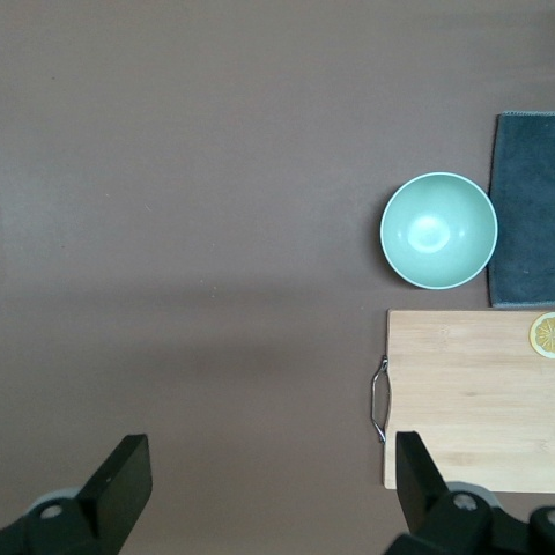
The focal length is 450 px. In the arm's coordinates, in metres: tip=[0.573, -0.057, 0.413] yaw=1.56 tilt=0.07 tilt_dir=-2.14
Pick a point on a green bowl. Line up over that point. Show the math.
Green bowl: at (437, 226)
Going straight down, the gripper lands at: (310, 300)
Gap right in the picture ≈ 0.158 m
Gap up in the picture ≈ 0.092 m
Picture right, in the arm's axes = (cos(yaw), sin(yaw)) = (cos(1.56), sin(1.56)) = (0.011, 1.000)
Picture up, in the arm's axes = (-sin(yaw), cos(yaw)) = (-1.000, 0.011)
Move = gap right * picture right + gap up * picture up = 0.158 * (0.011, 1.000) + 0.092 * (-1.000, 0.011) = (-0.090, 0.159) m
Goal = tip + move = (0.573, -0.057) + (-0.090, 0.159) = (0.483, 0.102) m
Length of the move = sqrt((-0.090)^2 + 0.159^2) = 0.183 m
Already lined up (within 0.02 m)? 0.183 >= 0.02, so no
